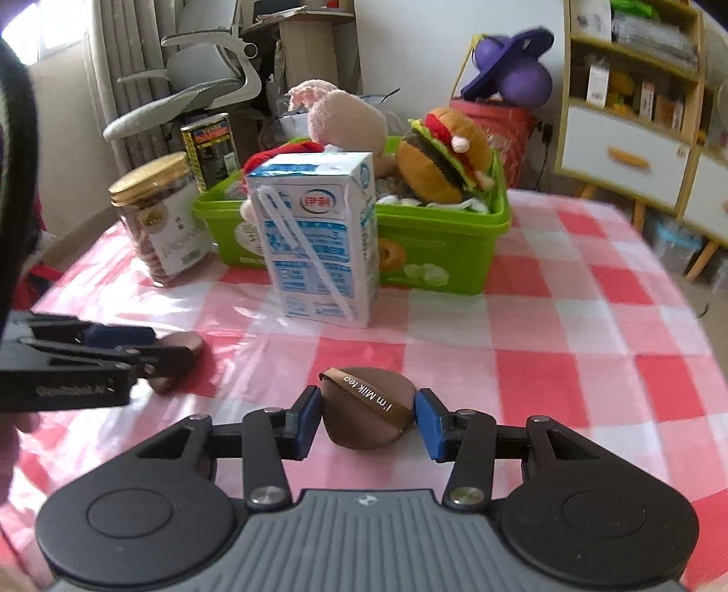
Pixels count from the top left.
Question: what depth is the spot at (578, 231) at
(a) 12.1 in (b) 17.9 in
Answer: a

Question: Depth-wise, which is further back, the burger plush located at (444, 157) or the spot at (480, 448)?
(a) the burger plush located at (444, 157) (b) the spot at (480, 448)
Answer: a

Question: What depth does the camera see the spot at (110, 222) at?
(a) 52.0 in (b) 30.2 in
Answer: a

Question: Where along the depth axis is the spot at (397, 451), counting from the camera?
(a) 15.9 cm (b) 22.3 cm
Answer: a

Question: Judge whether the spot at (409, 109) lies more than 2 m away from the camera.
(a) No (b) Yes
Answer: a

